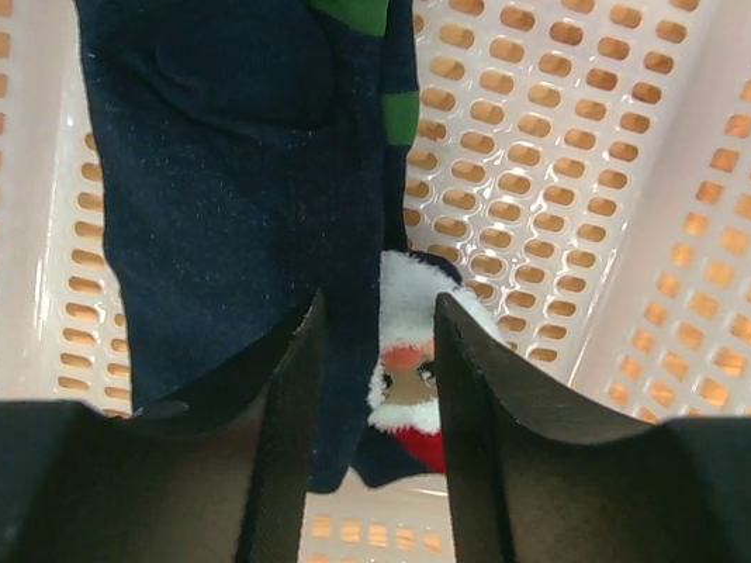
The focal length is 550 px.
### How far should the hand move laterally to line up with the Santa-patterned sock at (409, 373)?
right 0.9 centimeters

### Point to a dark navy sock, then give the depth in cm.
(234, 169), 13.2 centimeters

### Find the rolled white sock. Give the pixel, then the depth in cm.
I can't tell, because I don't see any rolled white sock.

